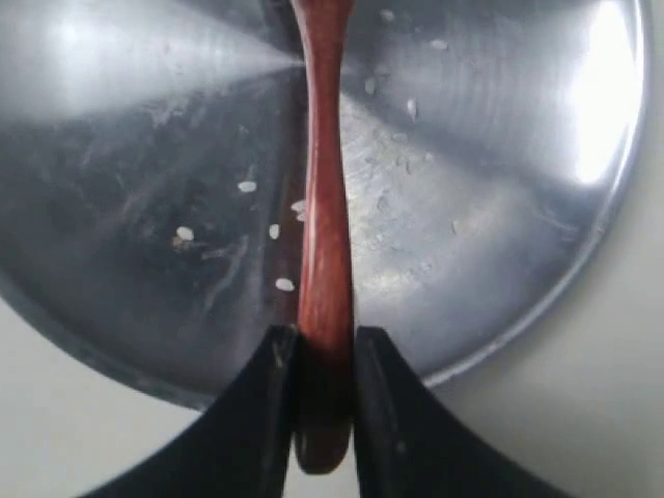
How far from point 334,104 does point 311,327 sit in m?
0.048

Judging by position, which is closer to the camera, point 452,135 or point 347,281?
point 347,281

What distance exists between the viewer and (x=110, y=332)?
0.446ft

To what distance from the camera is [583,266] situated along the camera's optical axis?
0.521ft

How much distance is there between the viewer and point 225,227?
150 millimetres

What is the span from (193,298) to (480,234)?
89 millimetres

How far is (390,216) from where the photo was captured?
158 millimetres

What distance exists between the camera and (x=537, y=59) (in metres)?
0.160

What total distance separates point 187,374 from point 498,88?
125 millimetres

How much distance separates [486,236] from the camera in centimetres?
16.1

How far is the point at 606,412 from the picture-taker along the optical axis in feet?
0.569

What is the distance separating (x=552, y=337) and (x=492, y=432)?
37mm

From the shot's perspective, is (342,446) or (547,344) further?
(547,344)

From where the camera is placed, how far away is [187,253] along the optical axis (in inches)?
5.78

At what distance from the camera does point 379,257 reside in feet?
0.517

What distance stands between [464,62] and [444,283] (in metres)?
0.069

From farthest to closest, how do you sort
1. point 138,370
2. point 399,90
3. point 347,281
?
point 399,90 → point 138,370 → point 347,281

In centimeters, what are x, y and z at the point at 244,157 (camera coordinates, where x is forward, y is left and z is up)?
(15.1, 2.5, 2.1)

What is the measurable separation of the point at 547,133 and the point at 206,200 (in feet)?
0.349

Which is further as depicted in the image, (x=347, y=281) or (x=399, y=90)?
(x=399, y=90)

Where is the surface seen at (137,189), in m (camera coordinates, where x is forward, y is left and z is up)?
(0.144, 0.054, 0.011)

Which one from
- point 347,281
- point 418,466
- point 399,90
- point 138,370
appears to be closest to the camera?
point 418,466

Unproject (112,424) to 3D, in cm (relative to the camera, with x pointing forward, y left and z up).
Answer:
(14.7, 6.2, -5.6)
